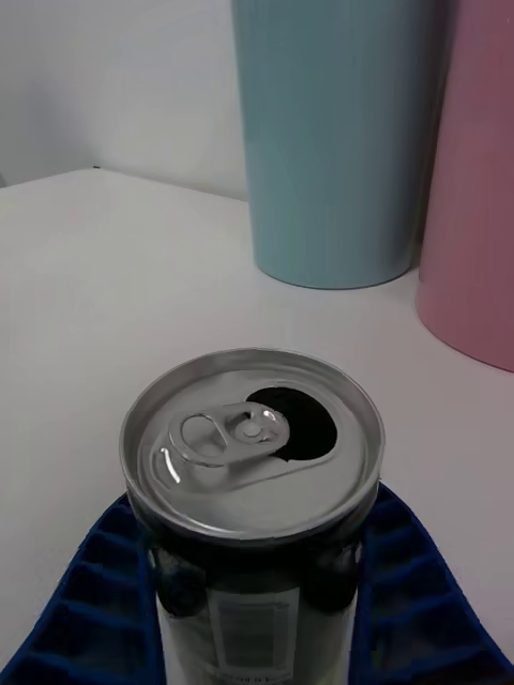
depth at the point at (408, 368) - 10 inches
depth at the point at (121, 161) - 29 inches
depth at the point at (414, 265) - 15 inches
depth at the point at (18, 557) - 7 inches
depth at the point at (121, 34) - 23 inches
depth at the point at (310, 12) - 10 inches
